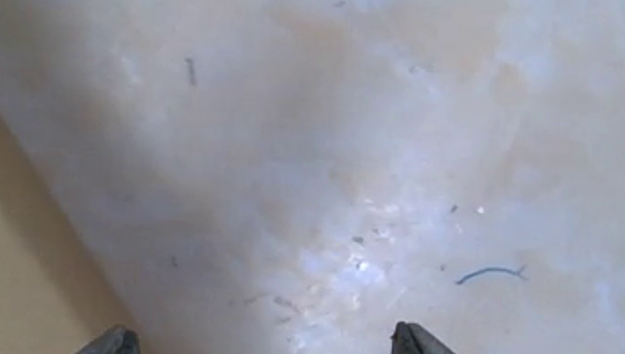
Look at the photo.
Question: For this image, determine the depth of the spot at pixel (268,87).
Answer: 0.216m.

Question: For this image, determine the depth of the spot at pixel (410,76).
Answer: 0.218m.

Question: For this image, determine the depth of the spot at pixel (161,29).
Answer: 0.210m.

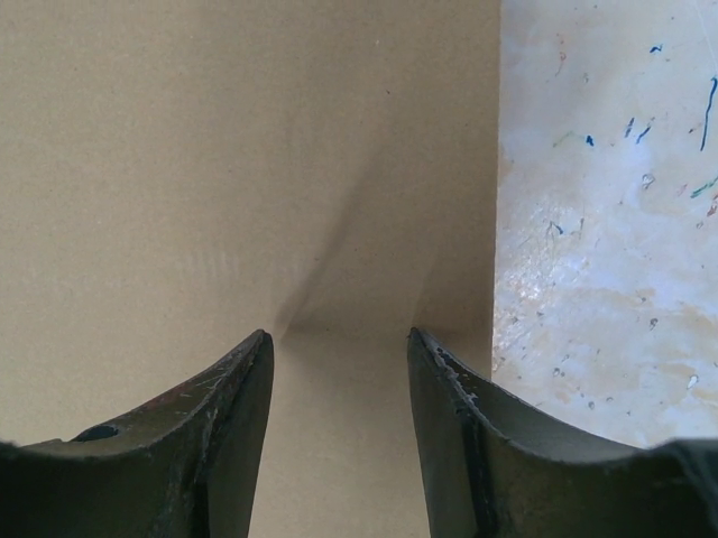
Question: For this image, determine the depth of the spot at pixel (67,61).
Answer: 0.157m.

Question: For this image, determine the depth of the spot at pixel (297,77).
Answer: 0.156m.

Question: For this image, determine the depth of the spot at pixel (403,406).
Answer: 0.175m.

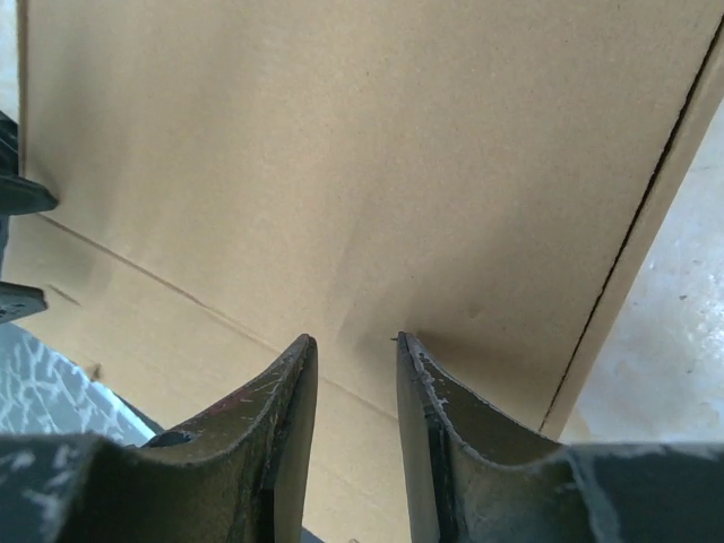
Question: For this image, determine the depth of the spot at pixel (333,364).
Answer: 0.166m.

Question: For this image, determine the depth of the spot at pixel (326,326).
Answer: 0.165m.

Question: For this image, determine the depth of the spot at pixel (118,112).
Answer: 0.197m.

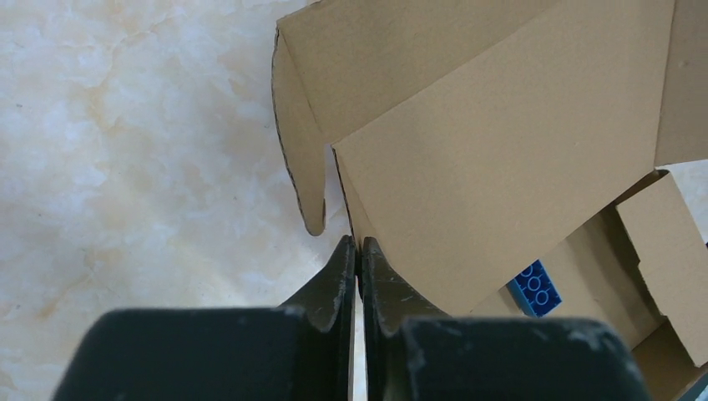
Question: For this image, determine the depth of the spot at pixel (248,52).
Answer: 0.286m.

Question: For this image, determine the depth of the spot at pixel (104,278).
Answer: 0.270m.

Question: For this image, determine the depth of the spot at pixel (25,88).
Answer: 0.254m.

